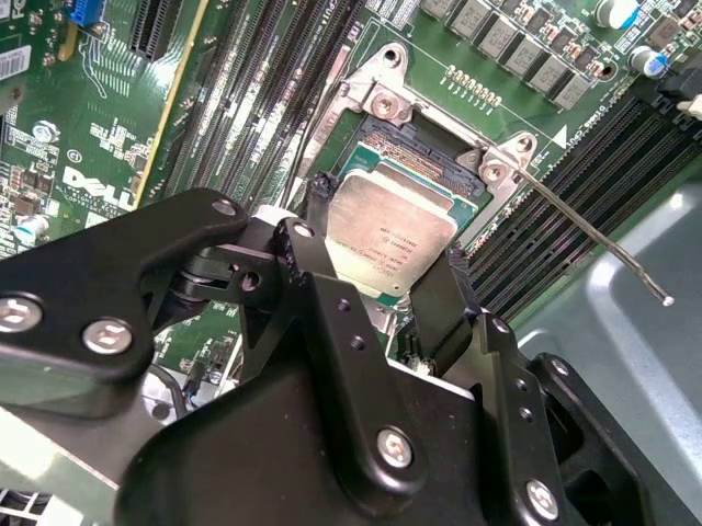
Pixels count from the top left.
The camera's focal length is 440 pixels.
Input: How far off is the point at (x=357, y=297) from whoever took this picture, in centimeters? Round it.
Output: 9 centimeters
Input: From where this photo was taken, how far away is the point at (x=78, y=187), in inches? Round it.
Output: 7 inches
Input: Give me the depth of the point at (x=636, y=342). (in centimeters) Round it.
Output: 16 centimeters
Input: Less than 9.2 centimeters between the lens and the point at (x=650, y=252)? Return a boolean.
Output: False
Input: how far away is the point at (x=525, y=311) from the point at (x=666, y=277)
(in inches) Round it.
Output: 2 inches
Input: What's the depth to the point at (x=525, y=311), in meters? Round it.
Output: 0.20 meters
